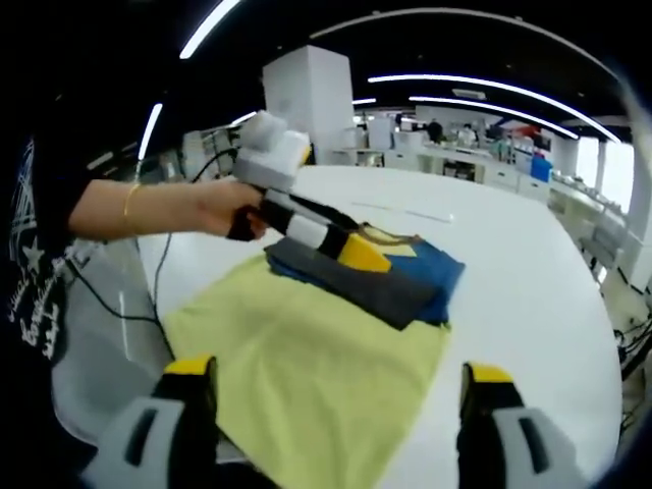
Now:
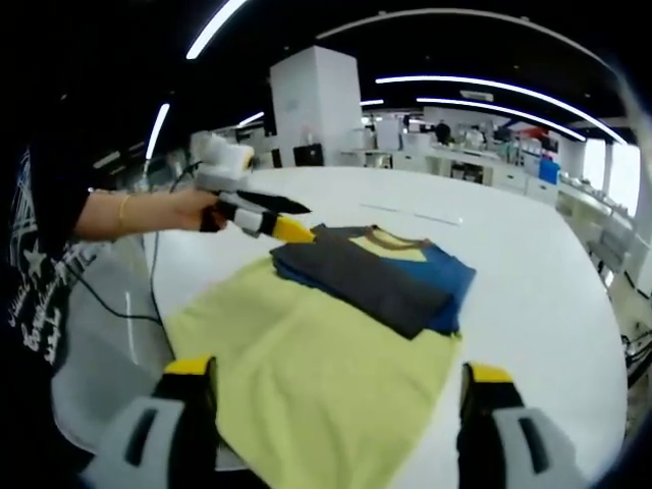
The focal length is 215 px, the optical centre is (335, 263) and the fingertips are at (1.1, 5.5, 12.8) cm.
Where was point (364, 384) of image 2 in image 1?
[357, 374]
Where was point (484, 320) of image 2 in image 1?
[474, 314]
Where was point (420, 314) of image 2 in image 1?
[410, 306]
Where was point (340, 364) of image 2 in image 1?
[334, 355]
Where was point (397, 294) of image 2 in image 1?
[388, 288]
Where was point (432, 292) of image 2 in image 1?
[422, 286]
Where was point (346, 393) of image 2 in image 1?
[340, 384]
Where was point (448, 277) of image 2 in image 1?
[438, 271]
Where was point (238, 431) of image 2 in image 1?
[238, 426]
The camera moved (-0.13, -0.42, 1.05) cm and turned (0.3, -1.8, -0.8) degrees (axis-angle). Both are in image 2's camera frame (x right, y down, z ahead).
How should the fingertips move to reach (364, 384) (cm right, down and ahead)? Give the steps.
Same point in image 1: (357, 374)
Lens distortion: too large to triangulate
Estimated depth ~ 18.3 cm
Right of the camera ~ 2.7 cm
Down from the camera ~ 11.7 cm
Offset = (right, down, depth) - fingertips = (2.7, 11.7, 18.3) - (1.1, 5.5, 12.8) = (1.6, 6.2, 5.5) cm
Is that point where the fingertips would close? no
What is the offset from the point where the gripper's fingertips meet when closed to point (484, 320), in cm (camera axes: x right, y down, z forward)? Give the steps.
Same point in image 1: (474, 314)
Lens distortion: too large to triangulate
Estimated depth ~ 22.3 cm
Right of the camera ~ 19.2 cm
Down from the camera ~ 7.3 cm
Offset = (right, down, depth) - fingertips = (19.2, 7.3, 22.3) - (1.1, 5.5, 12.8) = (18.1, 1.8, 9.5) cm
Is that point where the fingertips would close? no
